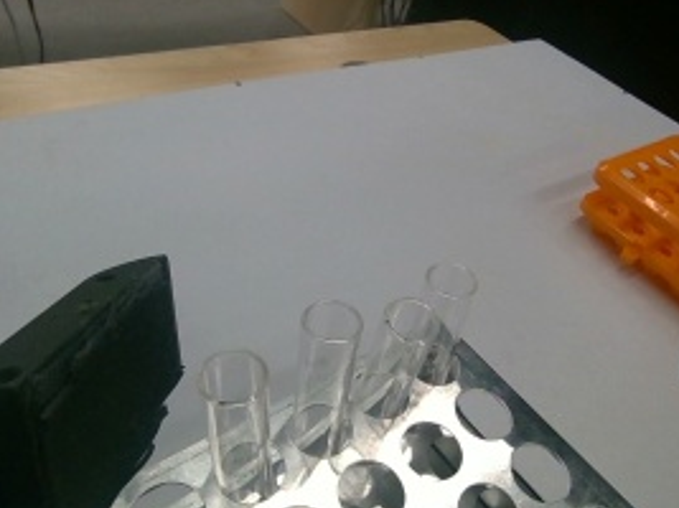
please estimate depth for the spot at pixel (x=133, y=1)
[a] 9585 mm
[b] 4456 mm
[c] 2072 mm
[c]
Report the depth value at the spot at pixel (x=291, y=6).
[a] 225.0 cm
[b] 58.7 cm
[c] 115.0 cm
[a]
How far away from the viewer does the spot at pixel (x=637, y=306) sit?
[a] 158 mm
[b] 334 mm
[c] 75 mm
[b]
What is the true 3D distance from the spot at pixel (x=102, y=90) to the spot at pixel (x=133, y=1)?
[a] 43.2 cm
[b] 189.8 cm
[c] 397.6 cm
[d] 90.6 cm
[b]
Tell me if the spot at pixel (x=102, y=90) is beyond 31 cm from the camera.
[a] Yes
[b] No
[a]
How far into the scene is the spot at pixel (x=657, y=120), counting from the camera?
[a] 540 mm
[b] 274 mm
[a]
